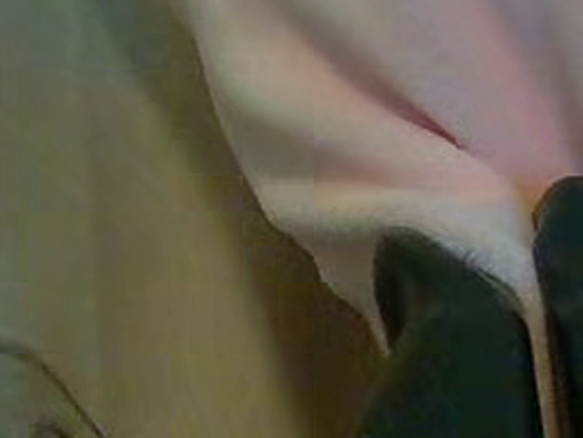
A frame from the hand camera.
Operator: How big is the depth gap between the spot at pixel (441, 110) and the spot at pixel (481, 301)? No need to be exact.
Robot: 1 in
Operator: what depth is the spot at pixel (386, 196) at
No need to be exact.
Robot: 4 in
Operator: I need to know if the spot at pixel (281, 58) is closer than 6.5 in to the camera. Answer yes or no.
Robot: Yes
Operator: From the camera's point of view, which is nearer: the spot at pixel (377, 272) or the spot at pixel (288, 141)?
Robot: The spot at pixel (377, 272)
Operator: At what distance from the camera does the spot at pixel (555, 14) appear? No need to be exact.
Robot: 4 in
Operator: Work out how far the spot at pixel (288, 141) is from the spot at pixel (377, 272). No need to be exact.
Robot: 1 in
